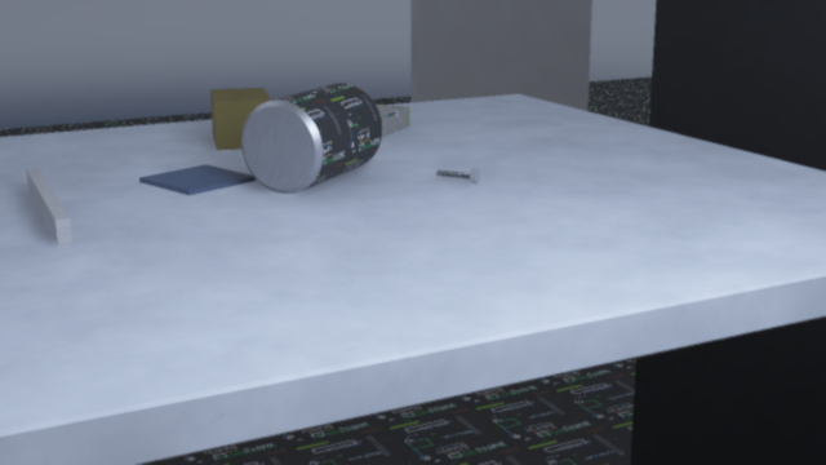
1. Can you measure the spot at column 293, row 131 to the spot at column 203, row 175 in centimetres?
11.2 cm
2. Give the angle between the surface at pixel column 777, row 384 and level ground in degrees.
90 degrees
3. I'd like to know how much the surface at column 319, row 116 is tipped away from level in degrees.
49 degrees
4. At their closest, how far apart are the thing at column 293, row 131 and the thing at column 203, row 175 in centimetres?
1.8 cm
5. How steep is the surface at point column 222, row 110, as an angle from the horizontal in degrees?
90 degrees
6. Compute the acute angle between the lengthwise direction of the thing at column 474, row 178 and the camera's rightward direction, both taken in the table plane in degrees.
25 degrees
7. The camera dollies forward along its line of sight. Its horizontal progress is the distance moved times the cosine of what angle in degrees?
16 degrees
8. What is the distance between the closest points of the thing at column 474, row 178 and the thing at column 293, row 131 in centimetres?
5.8 cm
